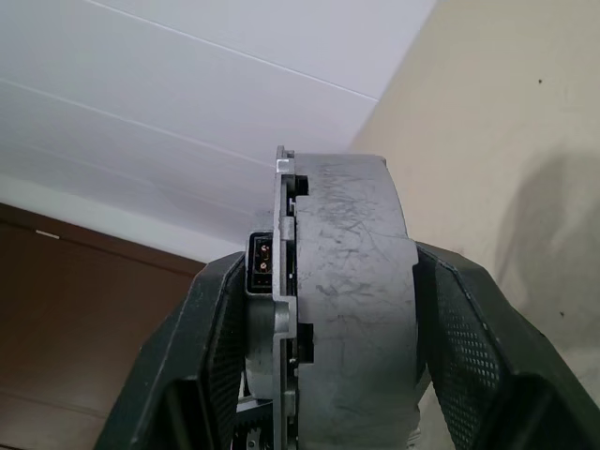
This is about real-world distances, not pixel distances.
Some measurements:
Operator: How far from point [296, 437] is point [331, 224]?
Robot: 4.8 cm
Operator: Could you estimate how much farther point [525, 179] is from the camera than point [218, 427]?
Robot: 14.9 cm
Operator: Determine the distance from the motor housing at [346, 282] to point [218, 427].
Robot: 3.8 cm
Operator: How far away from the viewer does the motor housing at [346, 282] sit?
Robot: 8.2 cm
